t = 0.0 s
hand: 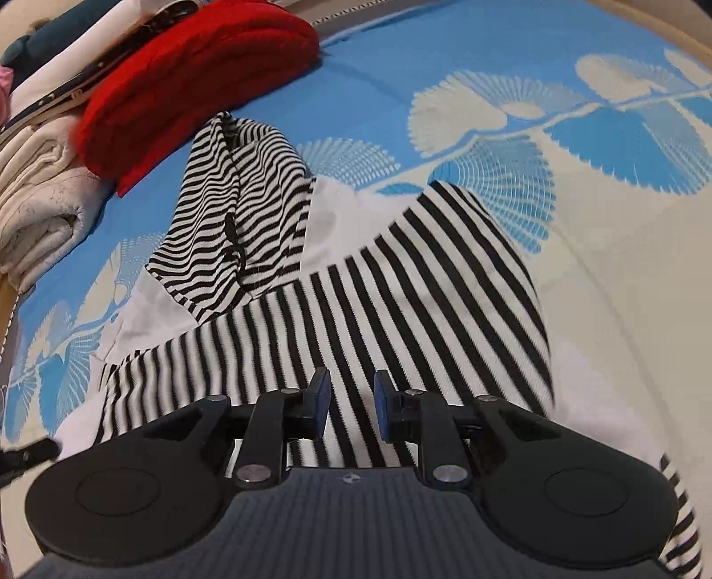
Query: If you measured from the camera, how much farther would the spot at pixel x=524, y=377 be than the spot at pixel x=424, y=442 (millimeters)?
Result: 114
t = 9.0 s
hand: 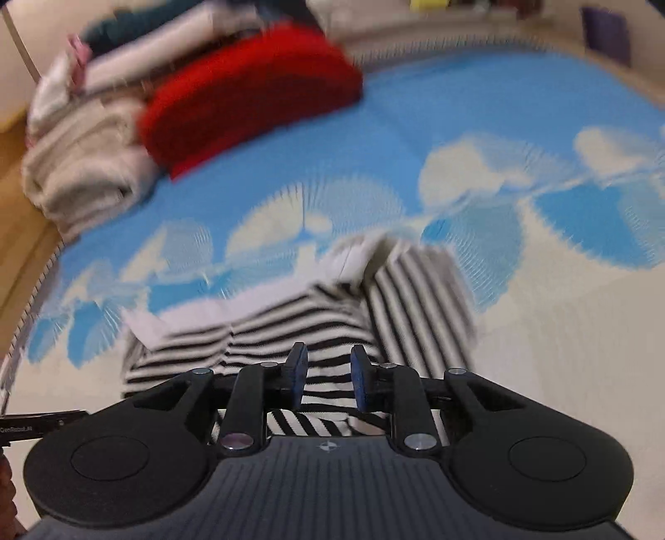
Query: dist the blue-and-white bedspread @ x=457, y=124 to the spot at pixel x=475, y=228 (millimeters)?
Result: 271
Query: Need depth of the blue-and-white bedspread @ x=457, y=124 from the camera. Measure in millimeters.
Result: 478
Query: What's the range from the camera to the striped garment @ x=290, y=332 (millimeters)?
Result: 265
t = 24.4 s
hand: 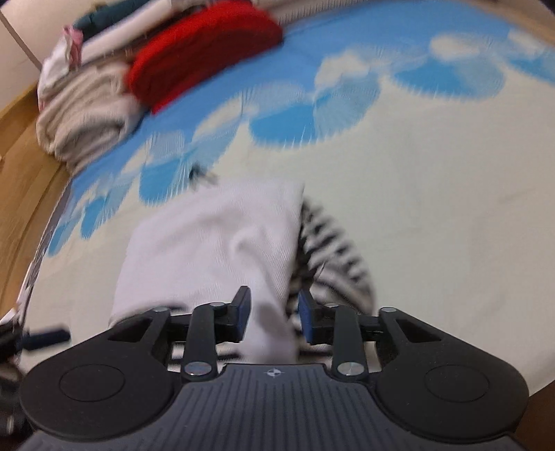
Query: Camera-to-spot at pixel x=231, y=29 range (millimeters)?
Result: 615
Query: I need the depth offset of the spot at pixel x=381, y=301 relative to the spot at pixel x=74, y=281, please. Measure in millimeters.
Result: -259
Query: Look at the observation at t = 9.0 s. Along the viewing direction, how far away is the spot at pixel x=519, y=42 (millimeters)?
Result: 735
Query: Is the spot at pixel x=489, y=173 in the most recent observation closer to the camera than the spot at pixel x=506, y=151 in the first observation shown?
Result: yes
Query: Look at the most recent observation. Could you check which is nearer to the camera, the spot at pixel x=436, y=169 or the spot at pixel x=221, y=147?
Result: spot at pixel x=436, y=169
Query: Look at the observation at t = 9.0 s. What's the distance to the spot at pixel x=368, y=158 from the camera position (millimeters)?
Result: 490
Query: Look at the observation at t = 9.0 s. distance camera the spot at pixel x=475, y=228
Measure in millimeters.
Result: 331
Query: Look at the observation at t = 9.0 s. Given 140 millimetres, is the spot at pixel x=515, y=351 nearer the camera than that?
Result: no
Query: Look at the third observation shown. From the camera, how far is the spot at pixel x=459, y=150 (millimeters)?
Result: 251
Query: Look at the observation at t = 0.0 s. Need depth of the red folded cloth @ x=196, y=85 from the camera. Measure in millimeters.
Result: 501
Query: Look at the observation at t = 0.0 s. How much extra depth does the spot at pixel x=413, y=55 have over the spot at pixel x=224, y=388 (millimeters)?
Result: 227
